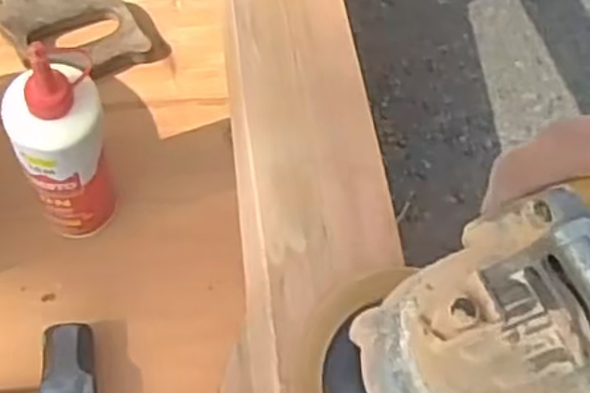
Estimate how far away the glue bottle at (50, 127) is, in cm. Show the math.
Edge pixels: (40, 41), (69, 236)
Real span ≈ 14.5 cm
Apparent span = √((69 − 40)² + (236 − 41)²) = 197 px
Focal length ≈ 800 px
Depth = focal length × real span / apparent span = 800 × 14.5 / 197 = 58.9 cm
